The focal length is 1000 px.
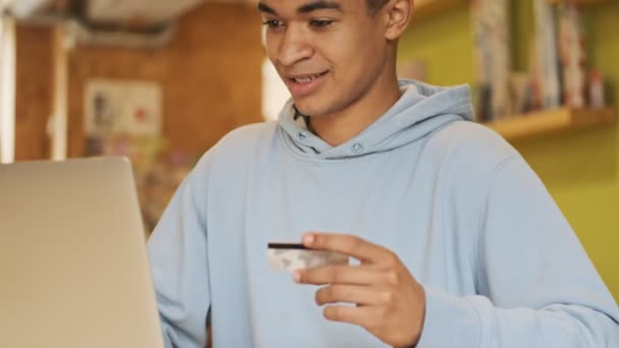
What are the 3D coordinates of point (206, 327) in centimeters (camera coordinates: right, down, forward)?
(-14, 21, 136)

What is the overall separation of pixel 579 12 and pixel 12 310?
6.93ft

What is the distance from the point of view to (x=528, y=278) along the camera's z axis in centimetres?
107

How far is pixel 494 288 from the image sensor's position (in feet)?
3.62

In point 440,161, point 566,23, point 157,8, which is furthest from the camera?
point 157,8

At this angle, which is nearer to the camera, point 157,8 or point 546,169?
point 546,169

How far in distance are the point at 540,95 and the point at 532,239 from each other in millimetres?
1810

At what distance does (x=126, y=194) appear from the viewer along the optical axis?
0.96 meters

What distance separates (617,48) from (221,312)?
1697 mm

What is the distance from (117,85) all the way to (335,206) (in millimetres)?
6301

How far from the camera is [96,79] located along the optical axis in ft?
24.1

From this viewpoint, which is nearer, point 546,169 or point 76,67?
point 546,169

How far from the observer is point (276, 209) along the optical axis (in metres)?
1.30

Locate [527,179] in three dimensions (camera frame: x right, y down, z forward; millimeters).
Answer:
(246, 6, 1128)

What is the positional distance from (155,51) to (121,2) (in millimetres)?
949

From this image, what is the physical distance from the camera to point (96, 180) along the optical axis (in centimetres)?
96

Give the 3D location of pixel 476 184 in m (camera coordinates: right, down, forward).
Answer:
(0.19, 0.01, 1.16)

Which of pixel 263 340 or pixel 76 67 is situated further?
pixel 76 67

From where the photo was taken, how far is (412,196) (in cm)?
123

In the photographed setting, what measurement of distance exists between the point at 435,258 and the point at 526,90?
1843 millimetres

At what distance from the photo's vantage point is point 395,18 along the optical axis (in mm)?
1312

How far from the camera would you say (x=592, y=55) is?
2.73 meters

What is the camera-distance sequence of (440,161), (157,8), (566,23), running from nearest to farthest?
1. (440,161)
2. (566,23)
3. (157,8)
